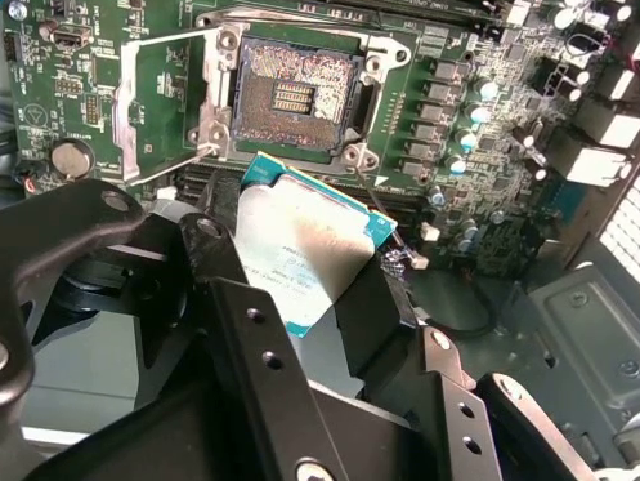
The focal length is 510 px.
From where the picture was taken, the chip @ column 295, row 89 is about 25.1 cm away.
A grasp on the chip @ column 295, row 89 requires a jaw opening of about 5.7 cm.
